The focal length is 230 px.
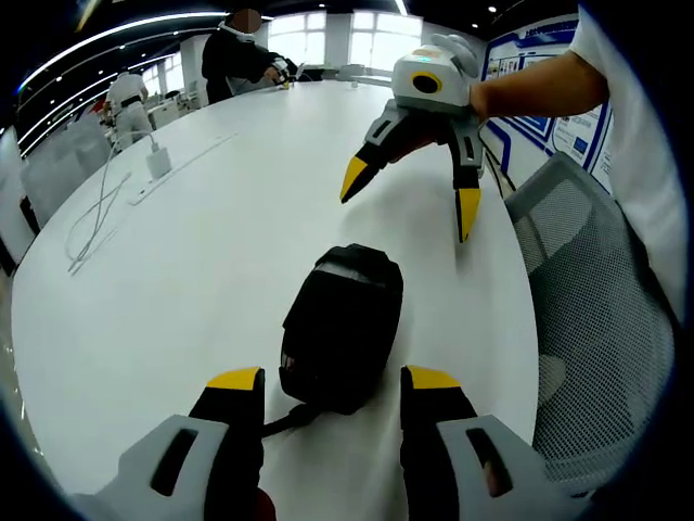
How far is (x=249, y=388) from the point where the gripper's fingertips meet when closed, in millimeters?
54

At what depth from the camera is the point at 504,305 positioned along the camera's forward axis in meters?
0.186

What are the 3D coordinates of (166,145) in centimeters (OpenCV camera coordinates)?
(-48.9, -32.8, 43.8)

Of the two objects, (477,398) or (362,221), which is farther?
(362,221)

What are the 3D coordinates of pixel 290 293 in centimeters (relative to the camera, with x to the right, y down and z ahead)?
(-4.2, 2.5, 18.3)

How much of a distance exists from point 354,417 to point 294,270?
0.423 ft

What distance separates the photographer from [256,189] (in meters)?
0.280

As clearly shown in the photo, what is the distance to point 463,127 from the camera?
178 millimetres

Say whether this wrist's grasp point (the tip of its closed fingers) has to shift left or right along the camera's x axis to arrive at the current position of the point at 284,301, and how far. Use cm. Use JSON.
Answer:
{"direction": "left", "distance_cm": 4.9}

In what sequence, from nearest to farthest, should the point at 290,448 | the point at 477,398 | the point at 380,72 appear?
the point at 290,448 → the point at 477,398 → the point at 380,72

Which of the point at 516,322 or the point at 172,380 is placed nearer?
the point at 172,380

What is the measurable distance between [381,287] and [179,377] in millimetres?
162

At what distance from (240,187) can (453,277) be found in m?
0.288

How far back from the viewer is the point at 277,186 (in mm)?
286

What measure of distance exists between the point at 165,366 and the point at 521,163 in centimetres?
305.5

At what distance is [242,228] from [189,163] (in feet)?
0.894

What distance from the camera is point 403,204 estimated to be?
27.6cm

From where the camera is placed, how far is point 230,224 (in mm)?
234

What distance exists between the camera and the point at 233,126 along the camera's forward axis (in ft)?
1.613

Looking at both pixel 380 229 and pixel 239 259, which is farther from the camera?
pixel 380 229

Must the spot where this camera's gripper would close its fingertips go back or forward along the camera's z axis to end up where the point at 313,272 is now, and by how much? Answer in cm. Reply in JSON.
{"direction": "back", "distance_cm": 2.2}

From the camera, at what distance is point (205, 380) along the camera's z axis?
0.129m

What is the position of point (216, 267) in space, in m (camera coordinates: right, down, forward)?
(-0.118, 0.004, 0.194)

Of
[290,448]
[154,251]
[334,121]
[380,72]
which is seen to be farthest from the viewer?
[380,72]

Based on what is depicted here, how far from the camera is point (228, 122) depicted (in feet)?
1.726

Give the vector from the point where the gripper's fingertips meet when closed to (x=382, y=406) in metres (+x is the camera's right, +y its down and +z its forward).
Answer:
(0.024, 0.037, 0.014)

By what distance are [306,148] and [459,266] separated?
32.4 cm
